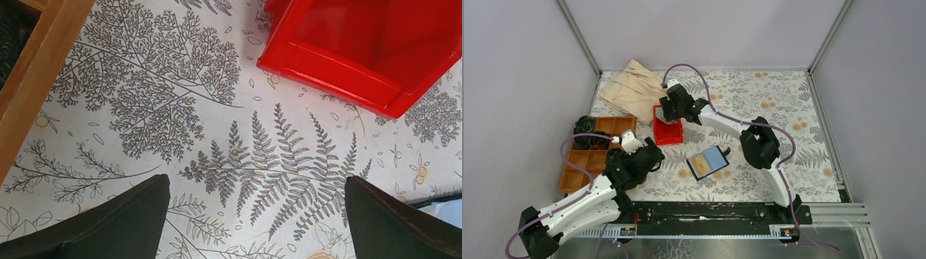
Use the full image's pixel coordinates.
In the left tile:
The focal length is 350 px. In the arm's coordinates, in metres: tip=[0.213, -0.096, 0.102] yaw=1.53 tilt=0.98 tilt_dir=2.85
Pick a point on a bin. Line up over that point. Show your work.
Bin: at (370, 33)
Spot straight below the gripper: (209, 174)
Error right in the image ≈ 0.135 m
Error up in the image ≈ 0.119 m
Image right, in the arm's axes = (cos(yaw), sin(yaw)) = (cos(1.53), sin(1.53)) = (0.041, 0.999)
Image up, in the arm's axes = (-sin(yaw), cos(yaw)) = (-0.999, 0.041)
Move = error right × image right + error up × image up = 0.135 × (0.041, 0.999) + 0.119 × (-0.999, 0.041) = (-0.113, 0.140) m
Goal = tip + move = (0.213, -0.096) + (-0.113, 0.140) = (0.100, 0.044) m
Length of the move = √((-0.113)² + 0.140²) = 0.180 m
Lined up already (within 0.02 m)? 0.180 ≥ 0.02, so no
